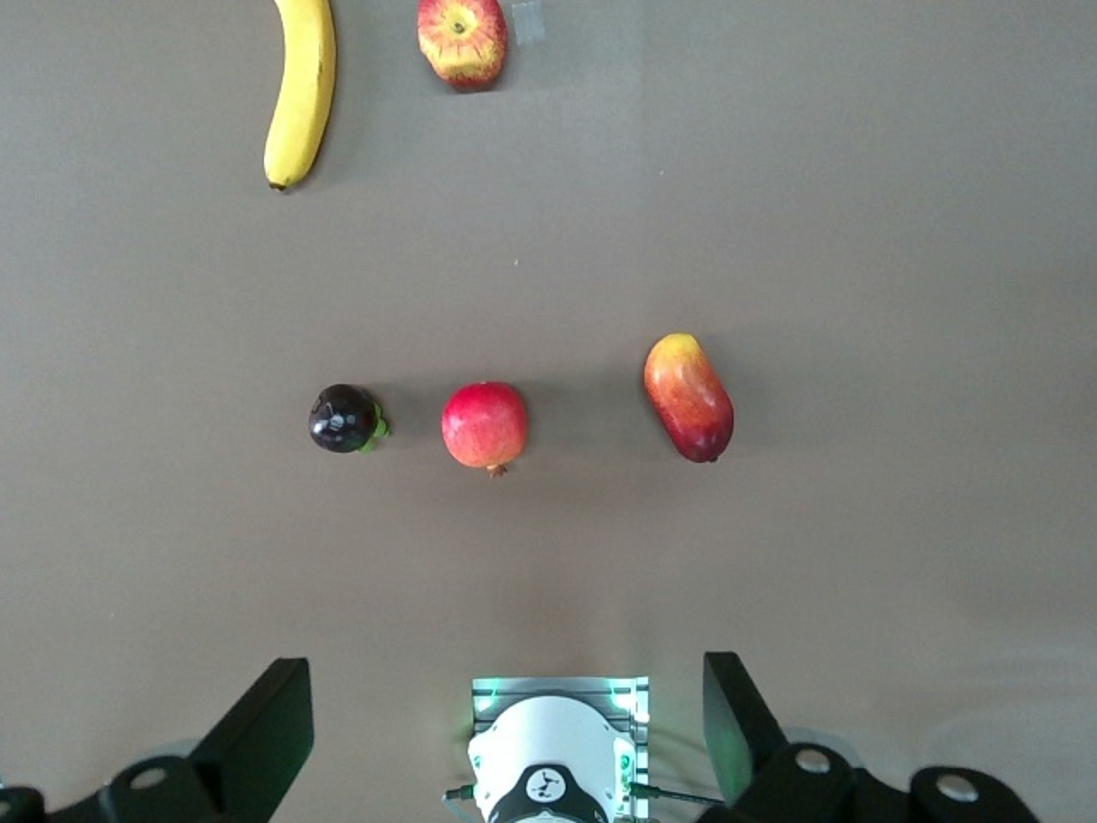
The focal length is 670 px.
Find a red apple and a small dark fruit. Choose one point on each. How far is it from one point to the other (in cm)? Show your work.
Red apple: at (463, 38), depth ≈ 49.4 cm
Small dark fruit: at (347, 419), depth ≈ 58.7 cm
Difference across the image ≈ 30.7 cm
Depth difference = 58.7 − 49.4 = 9.3 cm
Distance = √(difference across the image² + depth difference²) = √(30.7² + 9.3²) = 32.1 cm
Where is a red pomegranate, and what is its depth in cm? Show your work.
Pixel: (485, 424)
Edge pixels: (441, 427), (528, 427)
Size in pixels = 528 − 441 = 87 px
Actual size ≈ 7.8 cm
Depth = focal length × actual size ÷ size in pixels = 670 × 7.8 ÷ 87 = 60.1 cm
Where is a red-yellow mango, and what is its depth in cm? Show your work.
Pixel: (688, 395)
Edge pixels: (658, 342), (720, 454)
Size in pixels = √((720 − 658)² + (454 − 342)²) = 128 px
Actual size ≈ 11.3 cm
Depth = focal length × actual size ÷ size in pixels = 670 × 11.3 ÷ 128 = 59.1 cm
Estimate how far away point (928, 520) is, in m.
0.667
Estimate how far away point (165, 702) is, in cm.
76.4
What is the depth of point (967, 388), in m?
0.621
